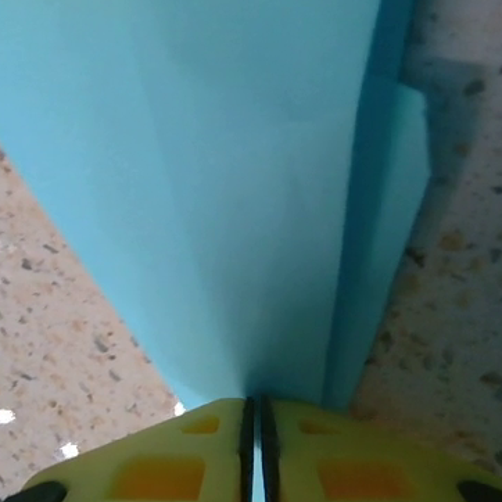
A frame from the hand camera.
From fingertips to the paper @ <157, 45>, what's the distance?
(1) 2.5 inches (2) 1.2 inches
1
